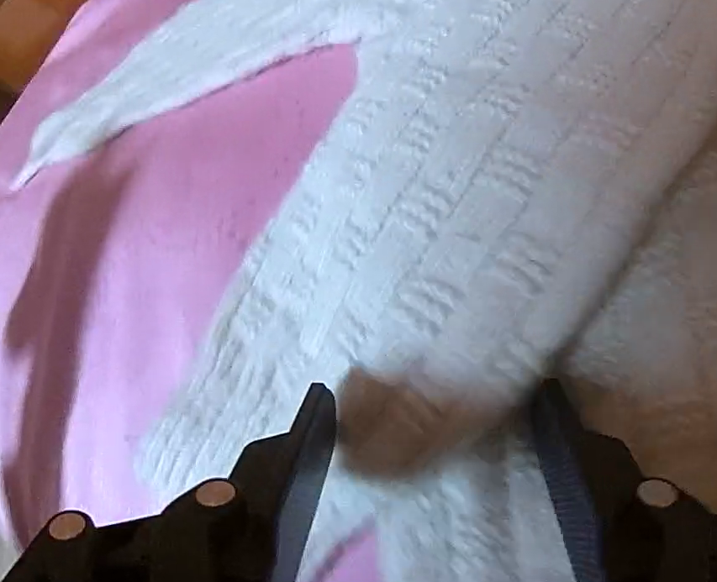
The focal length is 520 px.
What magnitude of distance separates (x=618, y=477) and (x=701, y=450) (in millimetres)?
40

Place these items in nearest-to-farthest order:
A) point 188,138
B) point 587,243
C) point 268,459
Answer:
1. point 268,459
2. point 587,243
3. point 188,138

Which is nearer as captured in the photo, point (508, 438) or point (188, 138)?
point (508, 438)

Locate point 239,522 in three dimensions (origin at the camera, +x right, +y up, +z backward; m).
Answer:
(-0.021, -0.040, -0.081)

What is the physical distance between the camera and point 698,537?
2.40 inches

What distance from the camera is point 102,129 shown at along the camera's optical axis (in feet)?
1.08

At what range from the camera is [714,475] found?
0.315 feet

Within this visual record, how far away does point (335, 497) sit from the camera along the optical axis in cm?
13.9

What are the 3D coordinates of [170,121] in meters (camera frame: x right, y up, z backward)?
(-0.116, 0.100, -0.286)

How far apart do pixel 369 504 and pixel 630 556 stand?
82 mm

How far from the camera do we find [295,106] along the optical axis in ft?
0.74

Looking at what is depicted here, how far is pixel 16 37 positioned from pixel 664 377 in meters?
1.05

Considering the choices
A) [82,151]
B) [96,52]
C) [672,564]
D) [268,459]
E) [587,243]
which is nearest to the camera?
[672,564]

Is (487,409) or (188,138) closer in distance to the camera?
(487,409)

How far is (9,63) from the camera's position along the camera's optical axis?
2.641 ft

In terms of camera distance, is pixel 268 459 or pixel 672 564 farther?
pixel 268 459

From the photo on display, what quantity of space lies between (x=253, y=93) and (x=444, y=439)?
0.20 m

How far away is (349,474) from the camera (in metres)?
0.14

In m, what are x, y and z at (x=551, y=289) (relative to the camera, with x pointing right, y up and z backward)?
(0.049, 0.000, -0.125)

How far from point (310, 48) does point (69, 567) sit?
23.7 cm

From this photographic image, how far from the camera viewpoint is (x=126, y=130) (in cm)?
31.7

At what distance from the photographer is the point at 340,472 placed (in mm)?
138

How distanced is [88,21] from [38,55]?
364 mm
